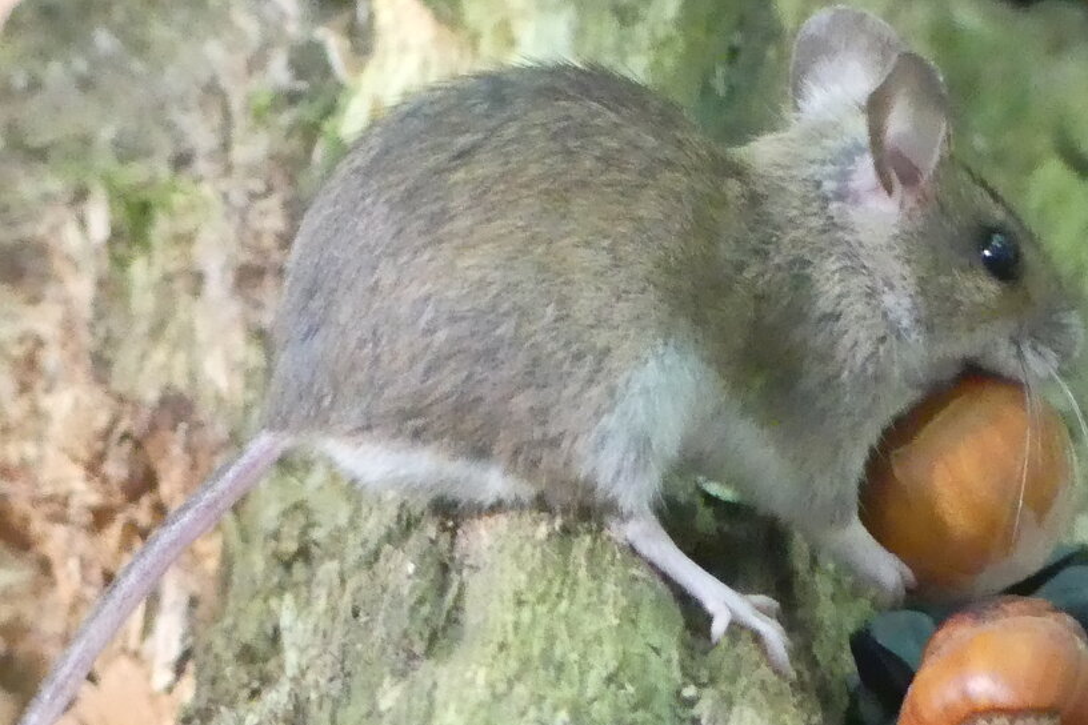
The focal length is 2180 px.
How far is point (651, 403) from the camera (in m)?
0.20
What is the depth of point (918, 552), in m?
0.21
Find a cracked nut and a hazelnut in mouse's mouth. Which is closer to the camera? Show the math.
Cracked nut: pixel (1007, 716), depth ≈ 17.8 cm
Hazelnut in mouse's mouth: pixel (971, 487), depth ≈ 20.1 cm
Depths: 17.8 < 20.1
Closer: cracked nut
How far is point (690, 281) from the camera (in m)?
0.20
